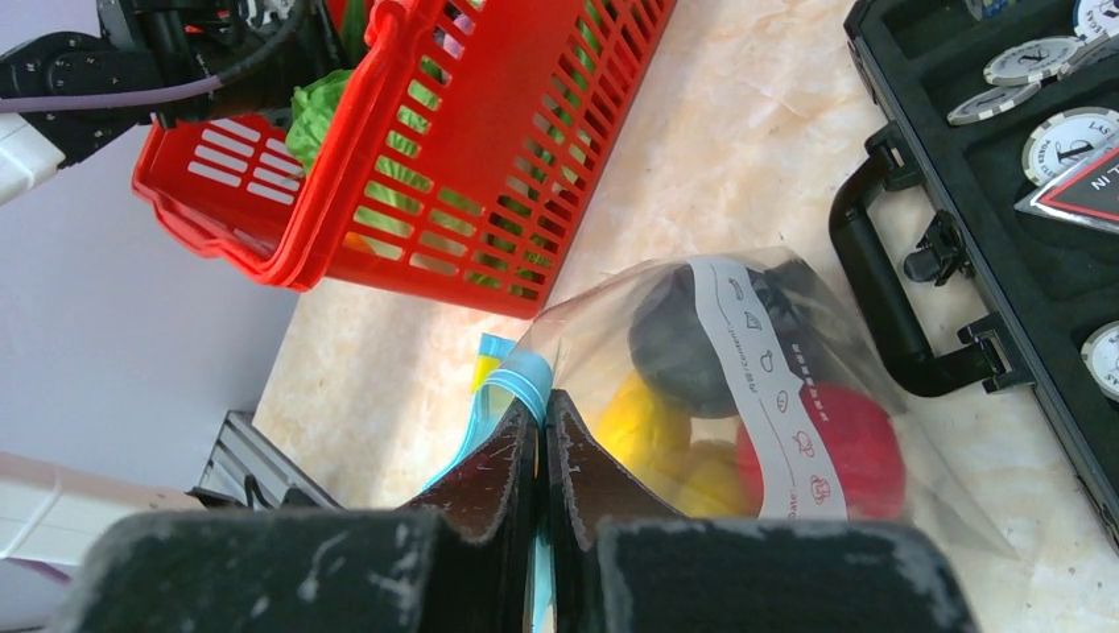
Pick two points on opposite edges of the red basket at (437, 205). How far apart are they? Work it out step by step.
True size: about 40.3 cm
Edges: (140, 158), (606, 158)
Size in the image = 606 - 140 = 466 px
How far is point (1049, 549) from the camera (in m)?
0.274
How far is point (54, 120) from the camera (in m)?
0.320
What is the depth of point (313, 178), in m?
0.288
